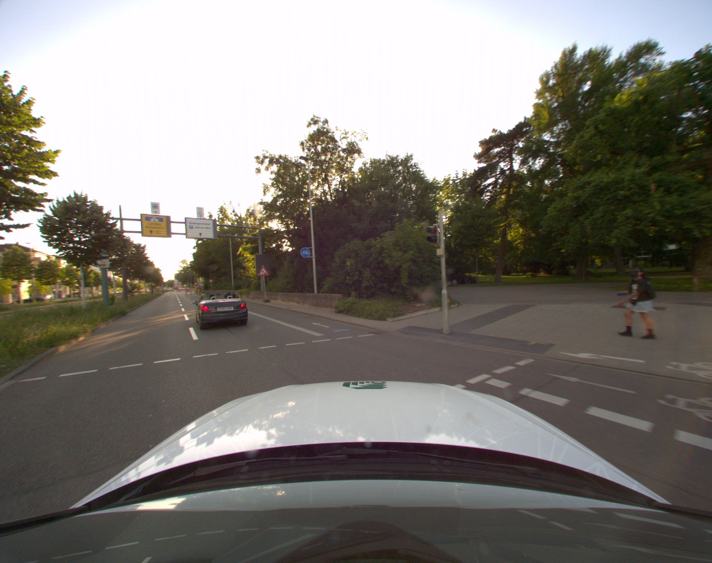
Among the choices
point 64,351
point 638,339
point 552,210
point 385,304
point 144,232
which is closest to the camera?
point 638,339

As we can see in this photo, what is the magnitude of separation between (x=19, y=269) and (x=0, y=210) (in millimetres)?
42016

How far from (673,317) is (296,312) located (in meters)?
14.4

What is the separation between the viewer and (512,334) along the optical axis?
23.2 feet

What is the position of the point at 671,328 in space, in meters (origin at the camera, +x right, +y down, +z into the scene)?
(7.59, 1.16, 6.51)

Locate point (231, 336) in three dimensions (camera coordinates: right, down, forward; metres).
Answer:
(-4.20, 1.81, 8.63)

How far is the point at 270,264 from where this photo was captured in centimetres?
3127

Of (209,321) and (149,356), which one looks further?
(209,321)

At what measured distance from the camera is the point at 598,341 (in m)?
5.87

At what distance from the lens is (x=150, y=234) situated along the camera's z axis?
20.3m

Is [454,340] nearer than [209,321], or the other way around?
[454,340]

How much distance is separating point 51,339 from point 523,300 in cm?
1796

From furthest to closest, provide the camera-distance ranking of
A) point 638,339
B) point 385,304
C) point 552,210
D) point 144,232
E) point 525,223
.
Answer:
point 525,223 > point 144,232 > point 552,210 > point 385,304 > point 638,339

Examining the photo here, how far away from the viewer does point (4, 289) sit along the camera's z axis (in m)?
56.1

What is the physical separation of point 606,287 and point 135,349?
2621cm

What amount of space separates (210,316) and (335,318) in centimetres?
471

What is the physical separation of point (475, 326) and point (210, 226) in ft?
74.0

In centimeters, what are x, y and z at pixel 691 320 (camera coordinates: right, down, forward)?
(886, 107, 714)

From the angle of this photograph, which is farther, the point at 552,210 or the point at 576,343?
the point at 552,210

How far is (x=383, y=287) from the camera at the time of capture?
1265 centimetres

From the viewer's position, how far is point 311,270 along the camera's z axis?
17817mm

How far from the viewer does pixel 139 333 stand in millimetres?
9855

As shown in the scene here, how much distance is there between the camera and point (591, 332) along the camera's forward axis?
6.69m
